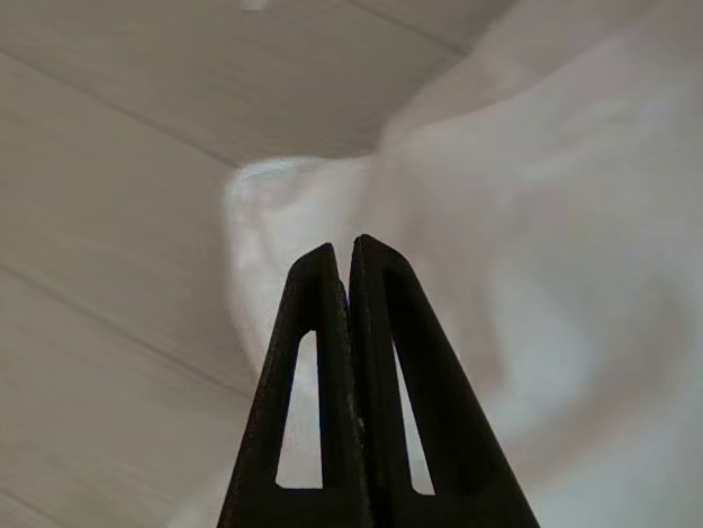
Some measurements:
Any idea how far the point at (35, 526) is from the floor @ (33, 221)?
Somewhere around 31.5 centimeters.

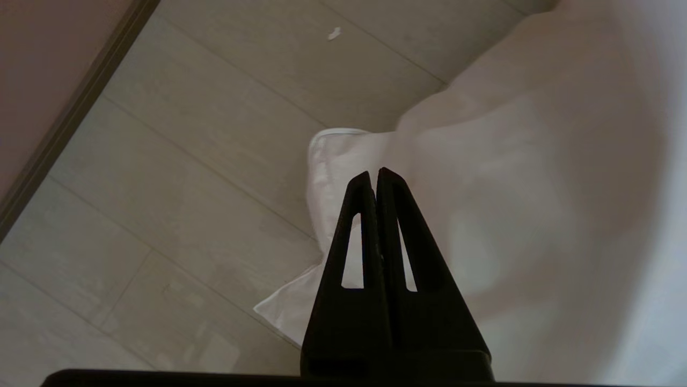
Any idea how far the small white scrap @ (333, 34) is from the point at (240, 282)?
Somewhere around 52.5 centimeters.

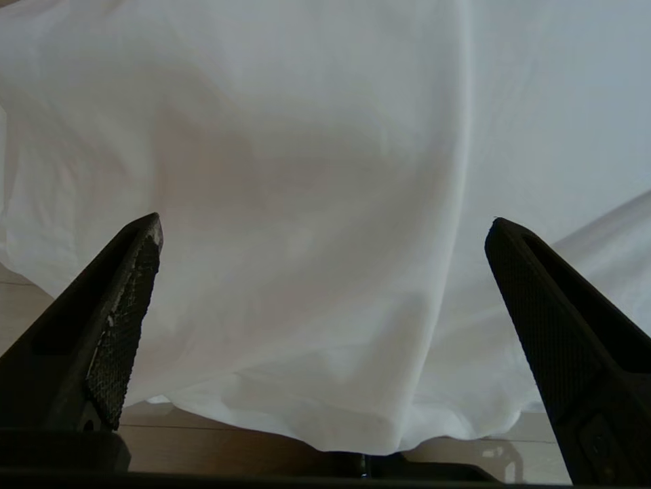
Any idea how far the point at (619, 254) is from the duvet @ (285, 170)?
Somewhere around 12.4 centimeters.

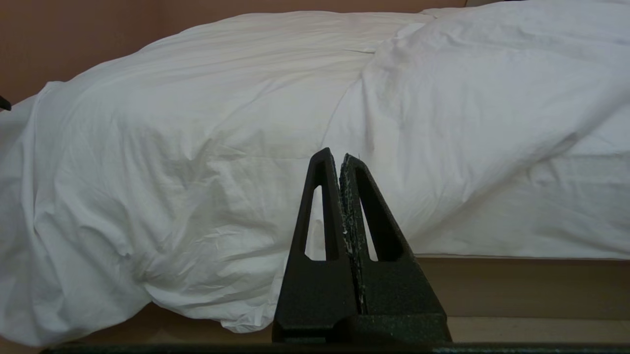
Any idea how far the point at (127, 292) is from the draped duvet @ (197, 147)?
Somewhere around 30.5 centimeters.

